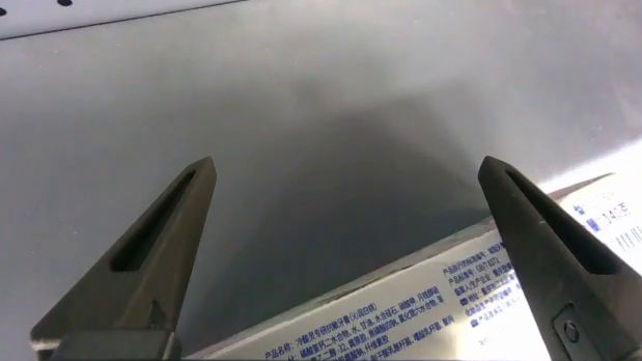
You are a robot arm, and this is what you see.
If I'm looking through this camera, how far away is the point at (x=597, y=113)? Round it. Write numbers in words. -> sixteen centimetres
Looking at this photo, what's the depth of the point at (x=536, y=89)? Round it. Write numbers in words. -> seventeen centimetres
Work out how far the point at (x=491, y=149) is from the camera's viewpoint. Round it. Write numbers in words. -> sixteen centimetres
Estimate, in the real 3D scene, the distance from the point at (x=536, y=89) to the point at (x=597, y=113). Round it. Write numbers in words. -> three centimetres
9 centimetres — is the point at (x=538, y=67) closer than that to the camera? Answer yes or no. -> no
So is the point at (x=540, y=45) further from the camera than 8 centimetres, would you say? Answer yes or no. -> yes
